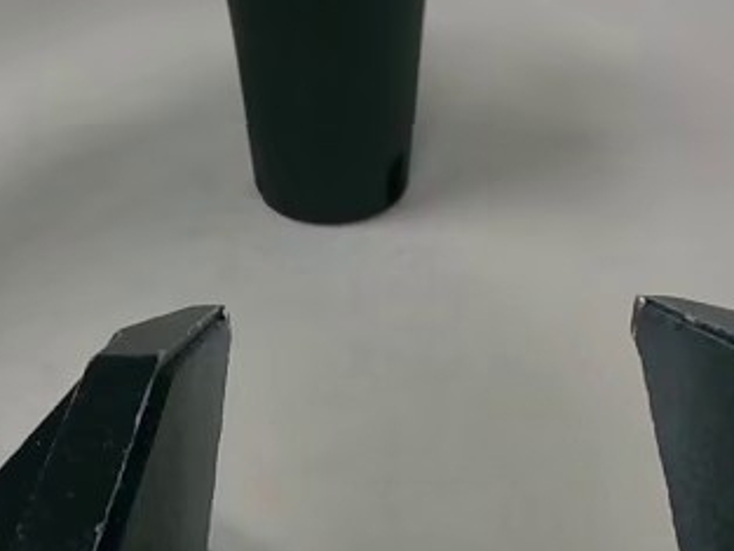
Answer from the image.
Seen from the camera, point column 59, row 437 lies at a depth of 70 mm.
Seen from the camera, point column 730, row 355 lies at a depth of 82 mm.
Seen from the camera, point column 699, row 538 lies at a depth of 88 mm.
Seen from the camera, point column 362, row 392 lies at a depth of 260 mm.
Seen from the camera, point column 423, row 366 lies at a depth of 269 mm.
